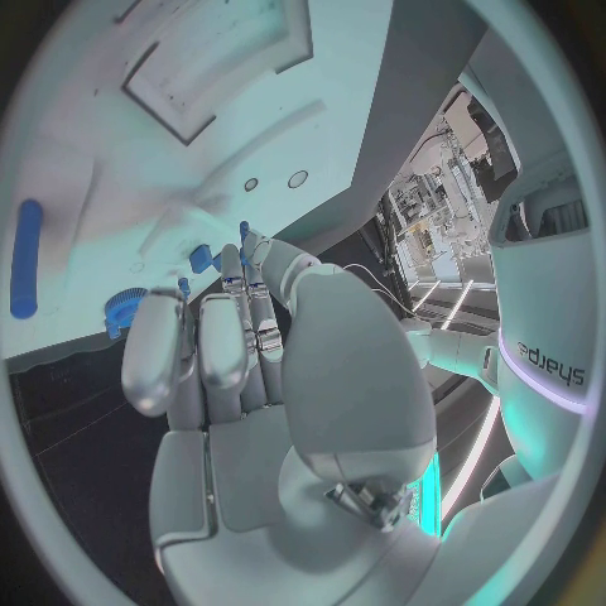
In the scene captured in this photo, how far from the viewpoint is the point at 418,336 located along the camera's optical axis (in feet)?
1.323

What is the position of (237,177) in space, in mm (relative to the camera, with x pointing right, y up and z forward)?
(-45, 76, 114)

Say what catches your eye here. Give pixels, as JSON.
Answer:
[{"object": "long blue bar", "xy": [25, 256]}]

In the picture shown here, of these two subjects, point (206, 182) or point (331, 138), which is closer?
point (206, 182)

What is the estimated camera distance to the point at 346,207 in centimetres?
33.2

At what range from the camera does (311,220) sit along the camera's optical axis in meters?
0.295

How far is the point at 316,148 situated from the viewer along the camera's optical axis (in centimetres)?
13.0

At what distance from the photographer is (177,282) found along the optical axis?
0.197 m

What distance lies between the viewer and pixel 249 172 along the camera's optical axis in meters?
0.115

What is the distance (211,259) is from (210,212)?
0.161 ft

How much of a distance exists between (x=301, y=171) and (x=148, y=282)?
7.72 inches

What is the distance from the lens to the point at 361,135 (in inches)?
5.46

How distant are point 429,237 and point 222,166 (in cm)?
369.3

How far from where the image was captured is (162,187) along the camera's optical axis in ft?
0.265

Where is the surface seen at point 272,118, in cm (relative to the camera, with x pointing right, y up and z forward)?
(-1.6, 9.2, 8.3)

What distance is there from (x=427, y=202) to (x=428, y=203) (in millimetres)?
31

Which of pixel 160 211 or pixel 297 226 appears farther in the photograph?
pixel 297 226

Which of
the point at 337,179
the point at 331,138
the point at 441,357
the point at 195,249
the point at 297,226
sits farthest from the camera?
the point at 441,357
